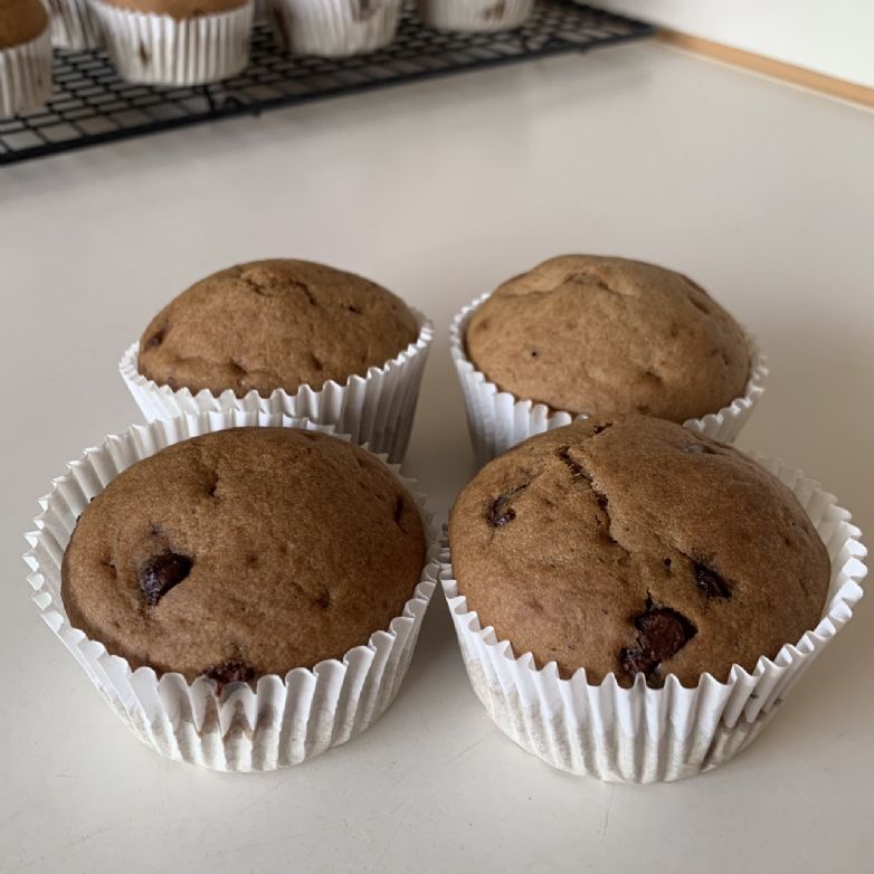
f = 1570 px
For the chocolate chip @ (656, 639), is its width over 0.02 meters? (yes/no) no
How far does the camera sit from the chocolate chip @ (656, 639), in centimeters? That's 25 centimeters.
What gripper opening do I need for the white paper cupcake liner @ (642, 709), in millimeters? 63 millimeters
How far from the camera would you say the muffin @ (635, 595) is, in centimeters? Its depth is about 26 centimeters.
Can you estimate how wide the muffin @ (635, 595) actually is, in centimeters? Approximately 7 centimeters.
